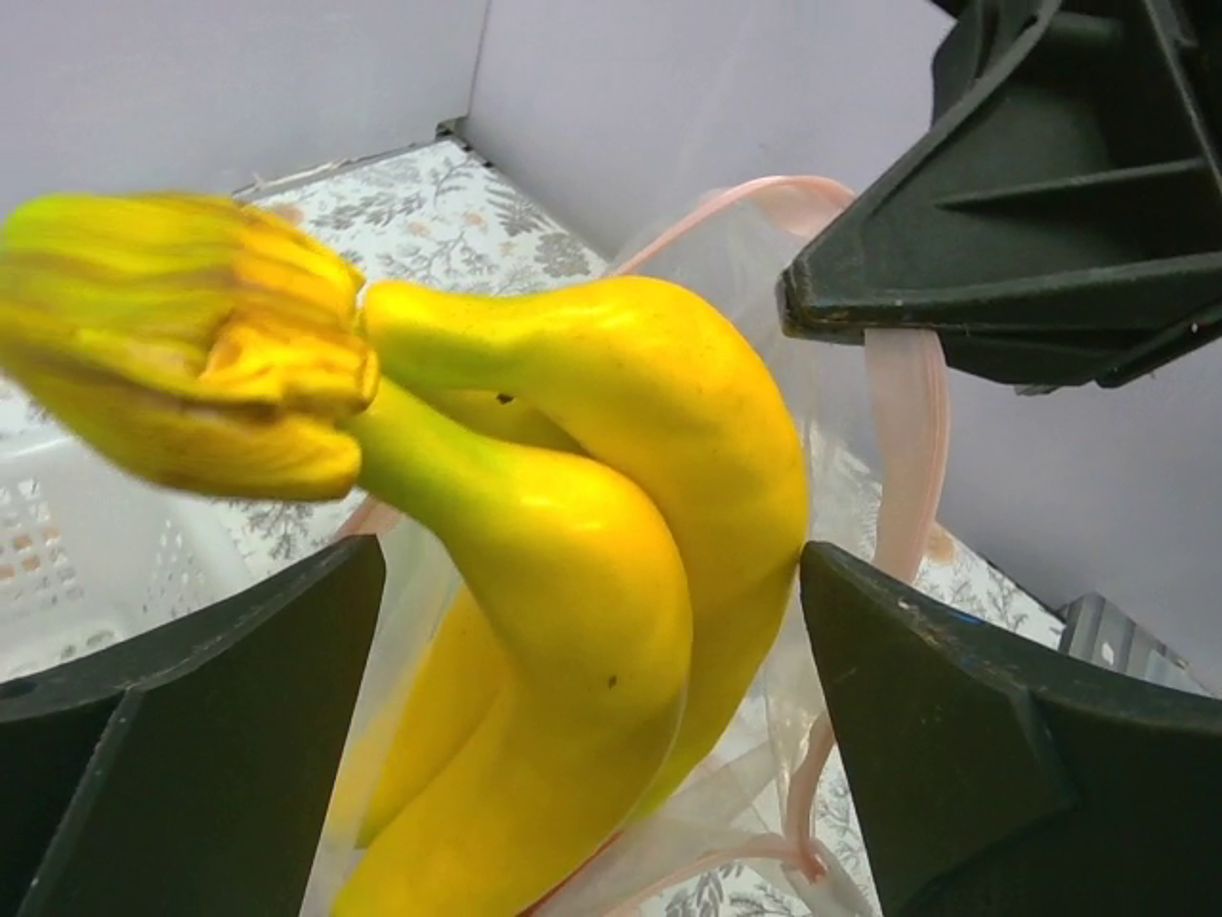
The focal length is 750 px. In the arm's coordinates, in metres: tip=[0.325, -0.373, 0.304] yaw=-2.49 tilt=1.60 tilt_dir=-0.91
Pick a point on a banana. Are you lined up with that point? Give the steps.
Banana: pixel (566, 554)
Where the gripper would land if lowered vertically: (589, 555)
Offset right in the image ≈ -0.015 m
Offset up in the image ≈ -0.024 m
Image right, in the arm's axes = (cos(yaw), sin(yaw)) = (cos(-2.49), sin(-2.49)) = (-0.795, -0.606)
Image up, in the arm's axes = (-sin(yaw), cos(yaw)) = (0.606, -0.795)
Move = offset right · image right + offset up · image up = -0.015 · (-0.795, -0.606) + (-0.024) · (0.606, -0.795) = (-0.003, 0.028) m
Goal = tip + move = (0.325, -0.373) + (-0.003, 0.028) = (0.322, -0.345) m
Length of the move = √((-0.003)² + 0.028²) = 0.028 m
Lined up (within 0.02 m)? 0.028 ≥ 0.02, so no
